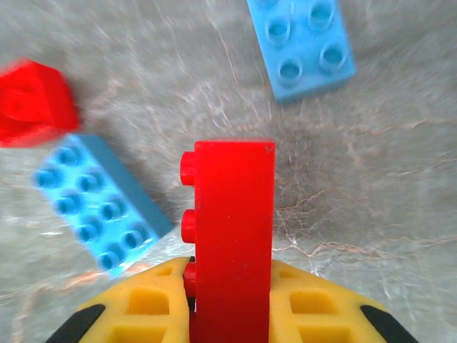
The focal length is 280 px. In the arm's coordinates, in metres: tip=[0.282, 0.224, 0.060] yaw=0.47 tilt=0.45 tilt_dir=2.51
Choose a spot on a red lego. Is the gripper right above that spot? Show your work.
Red lego: pixel (232, 236)
Spot straight below the gripper: (251, 237)
Offset right in the image ≈ 0.005 m, ignoring height (the point only appears left of the landing spot because of the viewpoint)
Offset up in the image ≈ 0.021 m
Image right, in the arm's axes = (cos(yaw), sin(yaw)) = (cos(0.47), sin(0.47)) = (0.892, 0.453)
Image up, in the arm's axes = (-sin(yaw), cos(yaw)) = (-0.453, 0.892)
Move = offset right × image right + offset up × image up = 0.005 × (0.892, 0.453) + 0.021 × (-0.453, 0.892) = (-0.005, 0.021) m
New position = tip + move = (0.282, 0.224) + (-0.005, 0.021) = (0.277, 0.245) m
Distance to move = √((-0.005)² + 0.021²) = 0.022 m
Lined up (within 0.02 m)? 0.022 ≥ 0.02, so no
